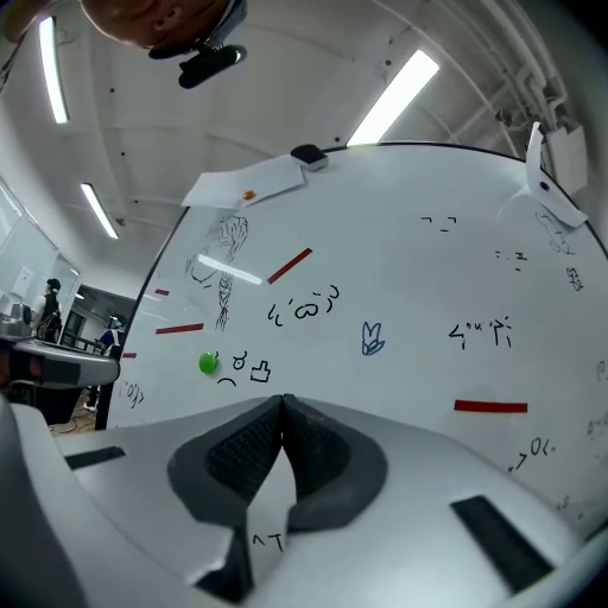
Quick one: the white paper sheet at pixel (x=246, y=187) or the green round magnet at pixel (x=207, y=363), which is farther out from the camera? the white paper sheet
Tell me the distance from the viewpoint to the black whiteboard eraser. about 35.4cm
